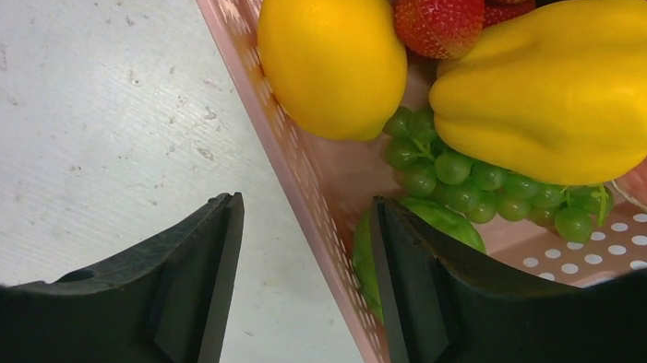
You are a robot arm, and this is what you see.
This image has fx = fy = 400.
> Left or right of the gripper: the yellow pepper?
Right
> is the pink basket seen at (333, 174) more right than the gripper fingers
Yes
> If the jaws kept going straight ahead, would they pass within 2 inches of the food seen at (330, 46)?
Yes
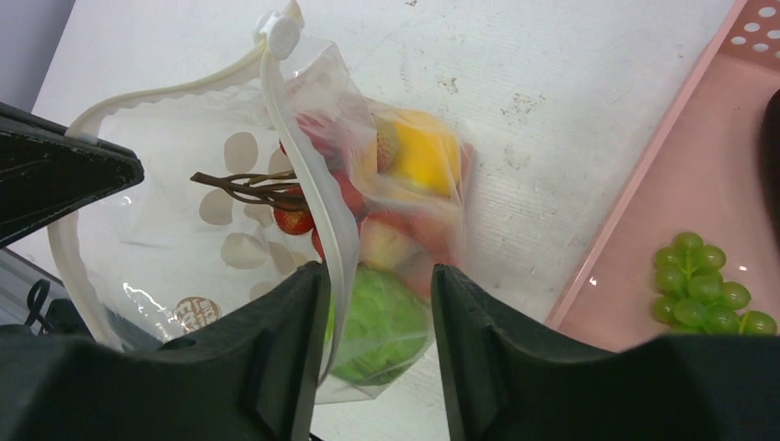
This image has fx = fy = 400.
> Left or right of the gripper: the pink basket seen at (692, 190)?
Right
> is the yellow lemon more right than the gripper fingers
Yes
> If the jaws kept going straight ahead, would they pass within 2 inches of the green bumpy fruit seen at (388, 323)?
No
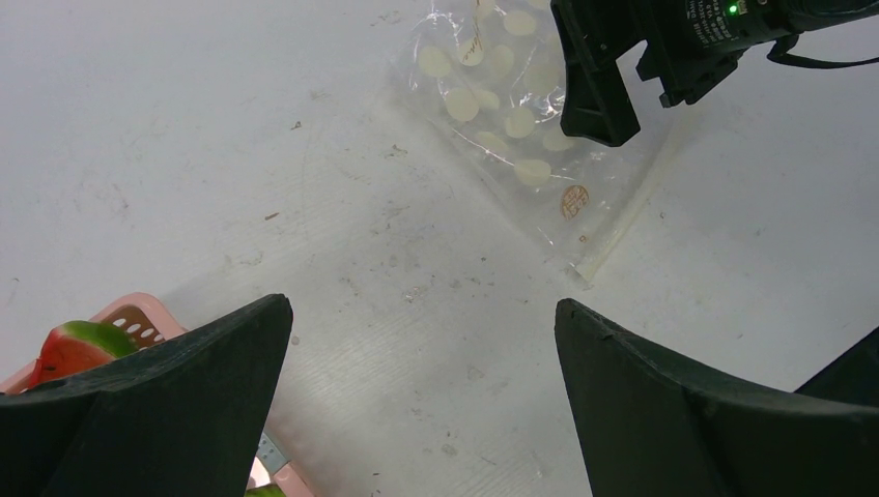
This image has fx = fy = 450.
> Left or right of the gripper: the watermelon slice seen at (83, 344)?
Left
